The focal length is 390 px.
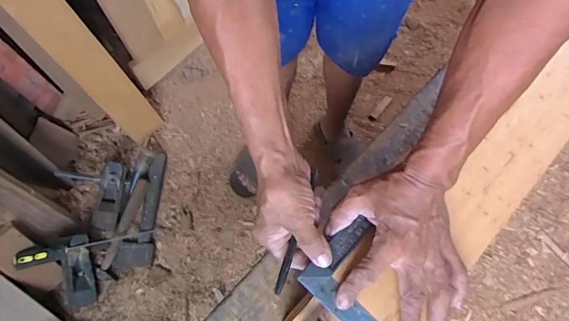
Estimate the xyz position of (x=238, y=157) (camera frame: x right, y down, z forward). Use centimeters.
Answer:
(-14.0, -1.0, 117.4)

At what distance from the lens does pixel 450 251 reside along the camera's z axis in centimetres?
42.5

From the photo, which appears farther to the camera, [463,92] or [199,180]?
[199,180]

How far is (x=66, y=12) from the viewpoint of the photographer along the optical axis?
831mm

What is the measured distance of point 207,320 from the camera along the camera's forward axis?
0.47 metres

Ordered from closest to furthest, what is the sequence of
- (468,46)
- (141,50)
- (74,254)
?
(468,46) < (74,254) < (141,50)

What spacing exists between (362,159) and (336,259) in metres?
0.17

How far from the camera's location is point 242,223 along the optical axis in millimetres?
1091

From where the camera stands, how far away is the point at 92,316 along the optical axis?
937 mm

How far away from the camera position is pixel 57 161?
112.8 cm

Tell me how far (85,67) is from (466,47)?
0.88m

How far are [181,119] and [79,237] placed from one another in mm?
449

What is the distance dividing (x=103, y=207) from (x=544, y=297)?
3.267 ft

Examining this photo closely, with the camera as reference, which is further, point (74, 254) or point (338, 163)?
point (338, 163)

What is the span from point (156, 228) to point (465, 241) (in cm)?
82.0

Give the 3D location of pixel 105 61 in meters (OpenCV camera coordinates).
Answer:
(-0.476, -0.263, 0.990)

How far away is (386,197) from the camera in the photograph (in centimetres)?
41.2

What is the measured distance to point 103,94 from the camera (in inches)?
39.93

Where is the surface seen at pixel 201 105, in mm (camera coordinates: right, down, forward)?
(-268, -177, 1220)

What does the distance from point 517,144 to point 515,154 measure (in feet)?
0.04

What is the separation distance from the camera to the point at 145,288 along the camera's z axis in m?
0.98

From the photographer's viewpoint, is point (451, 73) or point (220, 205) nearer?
point (451, 73)

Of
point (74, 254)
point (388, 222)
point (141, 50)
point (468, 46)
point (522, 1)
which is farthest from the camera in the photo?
point (141, 50)
